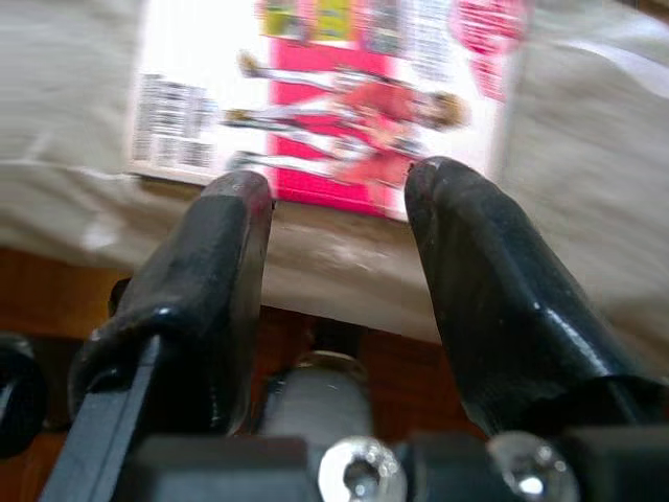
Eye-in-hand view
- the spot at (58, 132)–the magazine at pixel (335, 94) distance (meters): 0.168
